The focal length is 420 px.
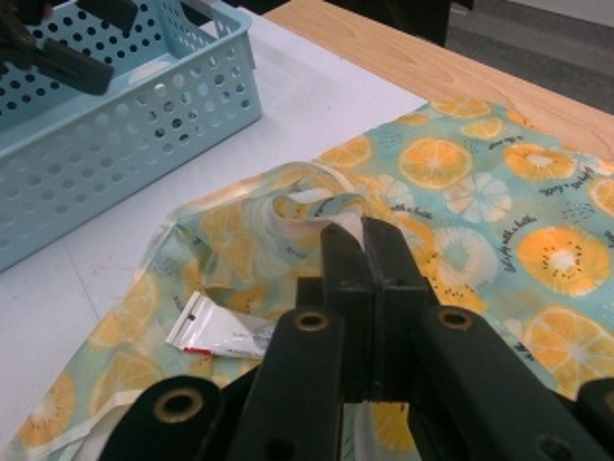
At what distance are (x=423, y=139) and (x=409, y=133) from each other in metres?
0.012

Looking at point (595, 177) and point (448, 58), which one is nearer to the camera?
point (595, 177)

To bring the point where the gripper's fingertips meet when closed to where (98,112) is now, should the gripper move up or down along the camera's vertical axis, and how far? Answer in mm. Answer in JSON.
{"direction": "up", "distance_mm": 85}

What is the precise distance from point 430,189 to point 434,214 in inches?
0.88

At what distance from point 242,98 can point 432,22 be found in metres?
1.181

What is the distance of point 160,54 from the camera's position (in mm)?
476

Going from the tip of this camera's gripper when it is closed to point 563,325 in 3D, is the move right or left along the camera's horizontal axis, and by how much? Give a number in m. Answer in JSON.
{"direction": "right", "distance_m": 0.122}

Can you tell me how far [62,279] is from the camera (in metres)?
0.298

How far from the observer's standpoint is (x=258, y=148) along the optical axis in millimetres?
350

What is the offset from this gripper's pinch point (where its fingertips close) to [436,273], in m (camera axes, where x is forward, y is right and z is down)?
(0.133, 0.065, 0.019)

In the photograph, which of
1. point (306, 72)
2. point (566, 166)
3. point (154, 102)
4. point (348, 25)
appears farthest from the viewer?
point (348, 25)

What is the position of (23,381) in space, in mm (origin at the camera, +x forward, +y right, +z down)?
(254, -170, 91)

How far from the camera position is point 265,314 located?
0.803ft

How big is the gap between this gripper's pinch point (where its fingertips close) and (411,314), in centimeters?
3.5

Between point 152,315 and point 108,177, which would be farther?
point 108,177

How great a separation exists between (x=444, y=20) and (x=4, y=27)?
1283mm

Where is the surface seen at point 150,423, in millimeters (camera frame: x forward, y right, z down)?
(53, -20, 25)

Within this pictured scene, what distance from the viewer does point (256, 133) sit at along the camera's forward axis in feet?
1.187

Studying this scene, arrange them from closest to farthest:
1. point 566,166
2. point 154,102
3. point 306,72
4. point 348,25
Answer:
1. point 566,166
2. point 154,102
3. point 306,72
4. point 348,25

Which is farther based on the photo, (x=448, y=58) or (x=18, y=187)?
(x=448, y=58)

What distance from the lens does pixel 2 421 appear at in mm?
240

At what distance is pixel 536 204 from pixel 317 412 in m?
0.257

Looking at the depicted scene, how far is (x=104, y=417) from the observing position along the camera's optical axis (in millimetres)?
225

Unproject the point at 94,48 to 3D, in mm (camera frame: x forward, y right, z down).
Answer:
(434, -219, -187)

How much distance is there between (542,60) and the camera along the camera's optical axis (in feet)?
4.585

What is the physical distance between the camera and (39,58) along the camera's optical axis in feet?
0.837
